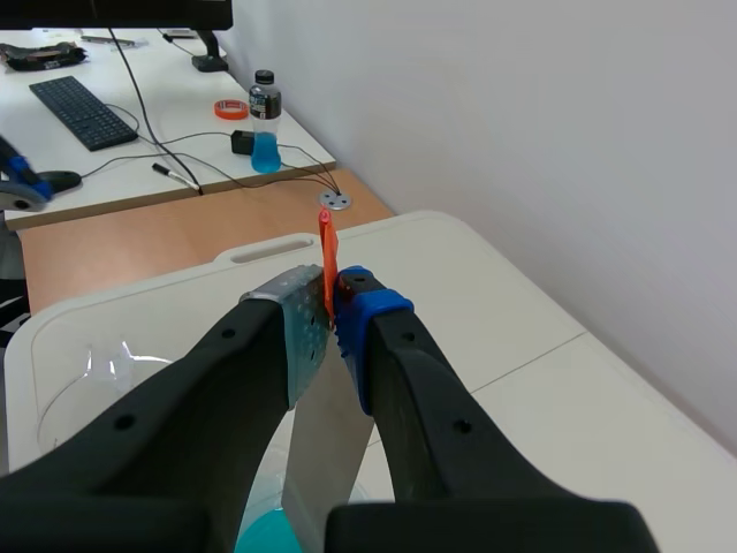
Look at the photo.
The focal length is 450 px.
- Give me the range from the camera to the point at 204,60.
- The point at 204,60 sits about 139.8 cm away.
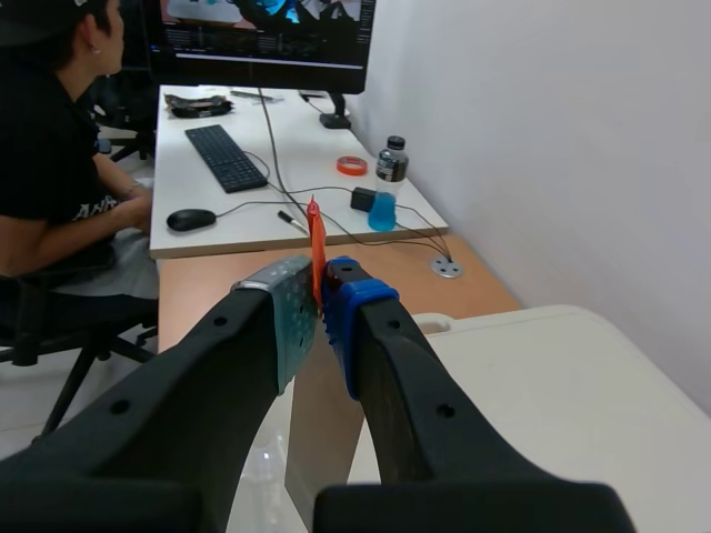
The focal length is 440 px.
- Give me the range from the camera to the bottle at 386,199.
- The bottle at 386,199 sits about 100.1 cm away.
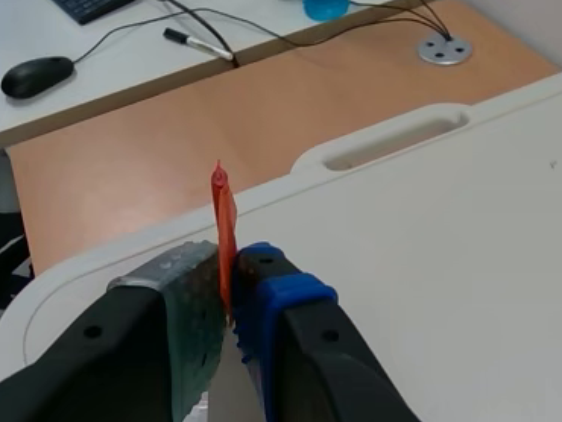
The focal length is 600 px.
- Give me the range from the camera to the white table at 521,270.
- The white table at 521,270 sits about 31.0 cm away.
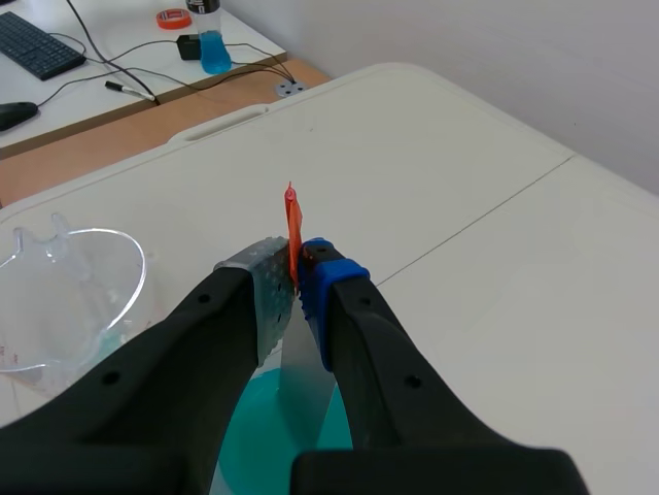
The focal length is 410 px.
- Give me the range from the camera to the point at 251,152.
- The point at 251,152 sits about 41.8 cm away.
